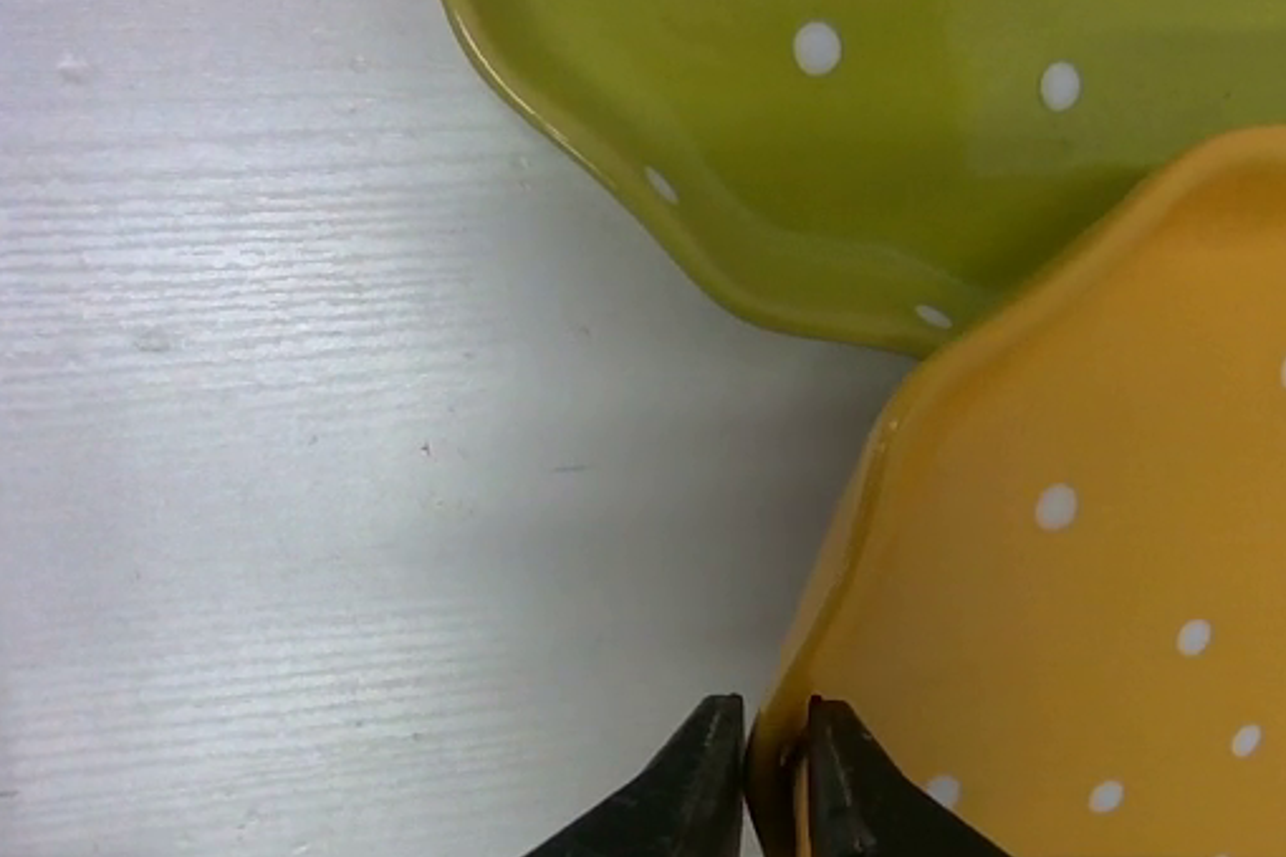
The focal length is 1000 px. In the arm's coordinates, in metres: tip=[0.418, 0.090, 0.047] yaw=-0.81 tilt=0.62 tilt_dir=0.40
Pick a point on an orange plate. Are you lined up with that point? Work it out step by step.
Orange plate: at (1186, 585)
Spot straight below the gripper: (772, 719)
Offset right in the picture ≈ 0.074 m
Offset up in the picture ≈ 0.012 m
Picture right, in the arm's axes = (cos(yaw), sin(yaw)) = (cos(-0.81), sin(-0.81)) = (0.689, -0.724)
Picture up, in the arm's axes = (-sin(yaw), cos(yaw)) = (0.724, 0.689)
Move = offset right * picture right + offset up * picture up = 0.074 * (0.689, -0.724) + 0.012 * (0.724, 0.689) = (0.060, -0.045) m
New position = tip + move = (0.418, 0.090) + (0.060, -0.045) = (0.478, 0.045) m
Distance to move = sqrt(0.060^2 + (-0.045)^2) = 0.075 m
Lined up (within 0.02 m)? 0.075 >= 0.02, so no
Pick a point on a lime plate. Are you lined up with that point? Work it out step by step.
Lime plate: at (984, 130)
Spot straight below the gripper: (772, 719)
Offset right in the picture ≈ 0.045 m
Offset up in the picture ≈ 0.087 m
Picture right, in the arm's axes = (cos(yaw), sin(yaw)) = (cos(-0.81), sin(-0.81)) = (0.689, -0.724)
Picture up, in the arm's axes = (-sin(yaw), cos(yaw)) = (0.724, 0.689)
Move = offset right * picture right + offset up * picture up = 0.045 * (0.689, -0.724) + 0.087 * (0.724, 0.689) = (0.094, 0.027) m
New position = tip + move = (0.418, 0.090) + (0.094, 0.027) = (0.512, 0.117) m
Distance to move = sqrt(0.094^2 + 0.027^2) = 0.098 m
Lined up (within 0.02 m)? 0.098 >= 0.02, so no
